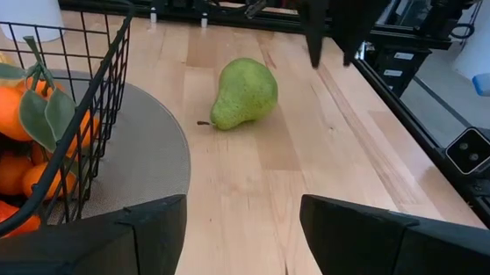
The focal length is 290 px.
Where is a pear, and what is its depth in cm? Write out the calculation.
Pixel: (242, 94)
Edges: (228, 129), (260, 63)
Size in the image = sqrt((260 - 228)^2 + (129 - 63)^2) = 73 px
Physical size ≈ 9.3 cm
Distance = focal length * physical size / size in the image = 290 * 9.3 / 73 = 36.9 cm
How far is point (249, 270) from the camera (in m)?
0.224
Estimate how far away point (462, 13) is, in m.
0.631
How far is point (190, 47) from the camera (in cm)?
53.8
